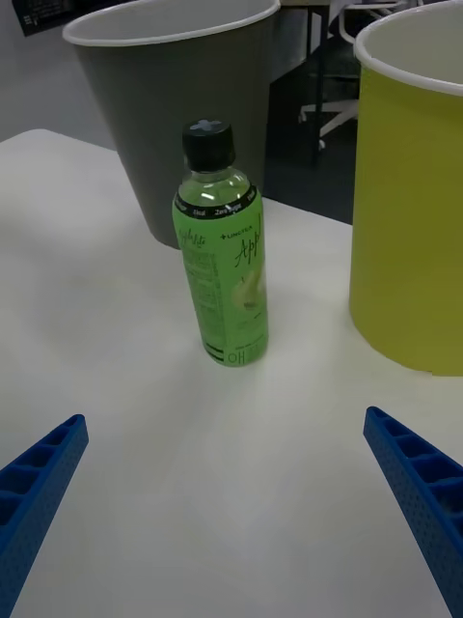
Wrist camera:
### distance from camera to the spot at [400, 163]? Measure in centimetres. A rough figure will do. Say it as you would aloud.
twenty-two centimetres

### Estimate depth: the bottle. Measure in centimetres. A rough figure will do. Say it as you would aloud.
twenty-seven centimetres

### Tell me how far it is between the spot at [232, 229] and the green bin at pixel [410, 204]. Measure in centimetres. A rough figure will do. Say it as you would aloud.
eleven centimetres

### Where in the image can you see the gray bin?
[174, 117]

